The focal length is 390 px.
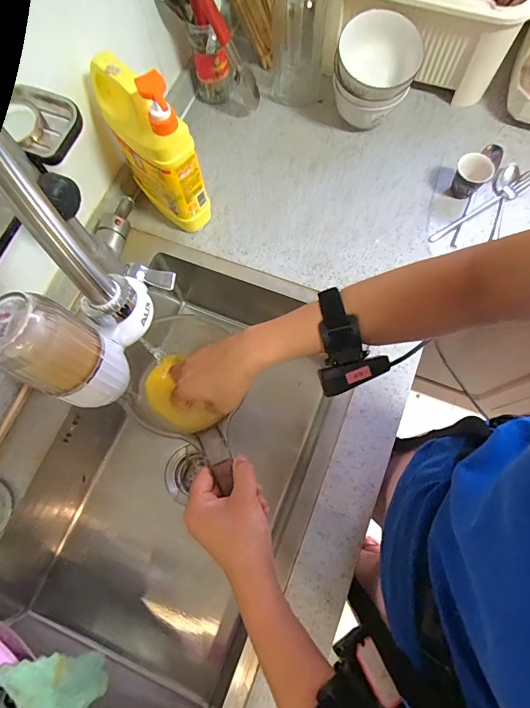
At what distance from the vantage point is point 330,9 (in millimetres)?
601

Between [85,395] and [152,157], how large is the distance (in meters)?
0.351

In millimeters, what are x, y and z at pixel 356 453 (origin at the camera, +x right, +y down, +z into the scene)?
(127, 137, 541)

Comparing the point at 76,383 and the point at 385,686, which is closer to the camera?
the point at 76,383

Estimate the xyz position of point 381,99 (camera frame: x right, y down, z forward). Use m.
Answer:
(0.180, -0.393, 0.608)

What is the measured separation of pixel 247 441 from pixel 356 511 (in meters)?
0.263

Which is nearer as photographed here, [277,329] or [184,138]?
[277,329]

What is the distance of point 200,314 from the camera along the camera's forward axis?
0.791m

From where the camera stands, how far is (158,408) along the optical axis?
50.7 cm

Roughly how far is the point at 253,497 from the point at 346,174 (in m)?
0.551

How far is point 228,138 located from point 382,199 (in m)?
0.297

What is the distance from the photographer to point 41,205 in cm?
27.0

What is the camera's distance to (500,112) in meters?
0.699

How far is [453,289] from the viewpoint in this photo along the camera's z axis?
0.321 m

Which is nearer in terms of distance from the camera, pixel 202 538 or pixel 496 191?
pixel 202 538

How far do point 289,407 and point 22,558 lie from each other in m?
0.588

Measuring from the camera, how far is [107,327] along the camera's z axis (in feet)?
1.072

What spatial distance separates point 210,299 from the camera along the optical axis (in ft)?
2.458

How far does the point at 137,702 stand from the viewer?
528 mm

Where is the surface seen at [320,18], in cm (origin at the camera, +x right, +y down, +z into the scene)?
(8.7, -52.1, 61.1)

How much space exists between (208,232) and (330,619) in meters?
0.585

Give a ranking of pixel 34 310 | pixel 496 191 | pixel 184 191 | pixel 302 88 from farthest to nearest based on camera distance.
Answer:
pixel 302 88
pixel 496 191
pixel 184 191
pixel 34 310

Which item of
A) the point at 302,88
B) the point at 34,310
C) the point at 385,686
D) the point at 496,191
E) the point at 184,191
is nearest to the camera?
the point at 34,310
